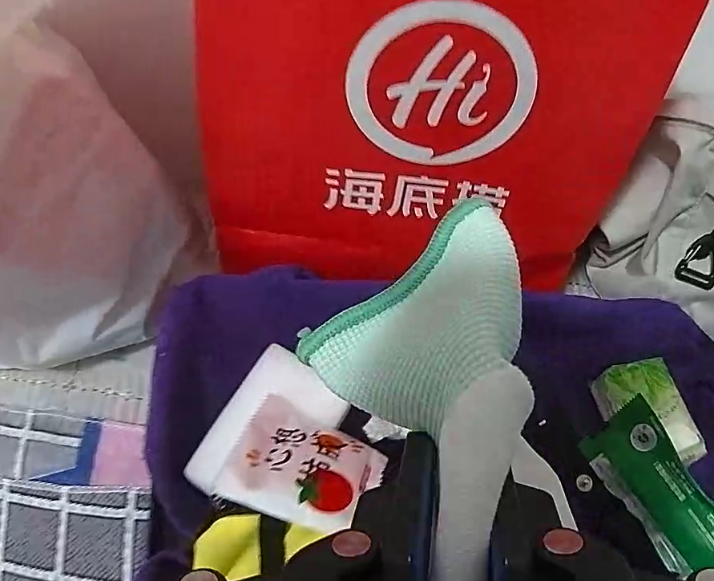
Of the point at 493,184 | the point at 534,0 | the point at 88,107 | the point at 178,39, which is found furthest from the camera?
the point at 178,39

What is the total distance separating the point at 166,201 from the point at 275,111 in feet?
0.29

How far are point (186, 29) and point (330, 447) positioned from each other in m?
0.26

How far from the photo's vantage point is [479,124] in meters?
0.22

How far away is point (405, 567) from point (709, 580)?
0.05 meters

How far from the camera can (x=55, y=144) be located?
180 mm

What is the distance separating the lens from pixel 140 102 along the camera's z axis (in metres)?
0.30

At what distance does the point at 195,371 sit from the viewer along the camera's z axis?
0.25m

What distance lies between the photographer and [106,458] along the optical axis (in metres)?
0.23

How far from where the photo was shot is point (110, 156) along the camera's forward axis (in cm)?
21.6

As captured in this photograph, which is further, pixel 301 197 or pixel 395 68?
pixel 301 197

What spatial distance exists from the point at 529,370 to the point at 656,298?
11.2cm

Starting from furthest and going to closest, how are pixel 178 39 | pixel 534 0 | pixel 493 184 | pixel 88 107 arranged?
pixel 178 39
pixel 493 184
pixel 88 107
pixel 534 0

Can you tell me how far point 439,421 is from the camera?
4.46 inches

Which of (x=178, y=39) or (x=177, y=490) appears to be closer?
(x=177, y=490)

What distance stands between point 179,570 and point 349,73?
0.736ft

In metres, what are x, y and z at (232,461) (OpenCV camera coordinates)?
(-0.051, 0.066, 0.184)

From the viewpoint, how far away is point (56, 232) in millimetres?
194

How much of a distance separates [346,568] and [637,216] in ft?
1.00

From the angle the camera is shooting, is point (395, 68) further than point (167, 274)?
No

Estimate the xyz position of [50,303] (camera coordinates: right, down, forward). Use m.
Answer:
(-0.157, 0.004, 0.215)

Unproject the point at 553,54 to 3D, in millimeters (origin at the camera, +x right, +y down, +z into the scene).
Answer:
(81, -106, 186)

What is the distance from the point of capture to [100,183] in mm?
213
